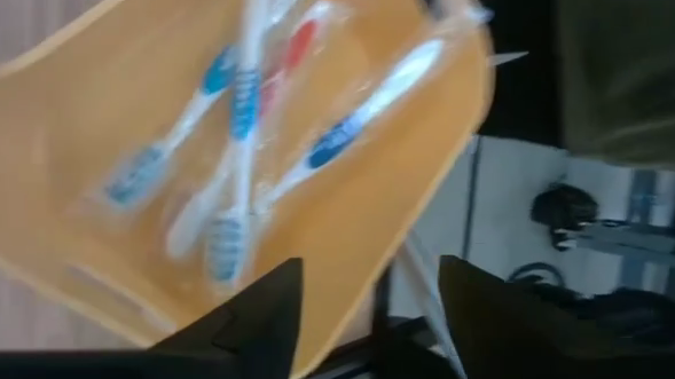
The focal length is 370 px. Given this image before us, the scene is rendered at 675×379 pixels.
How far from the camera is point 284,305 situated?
8.1 centimetres

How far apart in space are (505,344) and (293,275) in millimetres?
51

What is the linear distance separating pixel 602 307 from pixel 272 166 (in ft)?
1.19

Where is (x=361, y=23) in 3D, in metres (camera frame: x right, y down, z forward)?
(0.015, -0.104, 0.236)

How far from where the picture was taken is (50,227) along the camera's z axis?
0.15 m

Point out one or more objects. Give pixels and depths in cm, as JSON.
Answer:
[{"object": "toothbrushes", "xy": [242, 116], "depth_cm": 17.8}, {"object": "orange bin", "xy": [431, 139], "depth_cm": 18.7}]

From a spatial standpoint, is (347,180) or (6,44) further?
(347,180)

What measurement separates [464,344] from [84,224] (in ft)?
0.52

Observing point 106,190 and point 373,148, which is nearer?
point 106,190

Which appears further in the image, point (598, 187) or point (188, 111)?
point (598, 187)

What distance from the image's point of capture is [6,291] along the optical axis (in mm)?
148

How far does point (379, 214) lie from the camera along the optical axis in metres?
0.17

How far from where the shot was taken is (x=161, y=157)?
166mm

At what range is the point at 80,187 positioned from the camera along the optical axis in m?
0.16

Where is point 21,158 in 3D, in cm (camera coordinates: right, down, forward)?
(-12.4, -1.2, 14.6)

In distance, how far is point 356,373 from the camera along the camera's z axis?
0.28 meters

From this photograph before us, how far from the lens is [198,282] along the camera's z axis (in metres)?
0.17

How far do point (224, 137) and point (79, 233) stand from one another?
0.250 ft
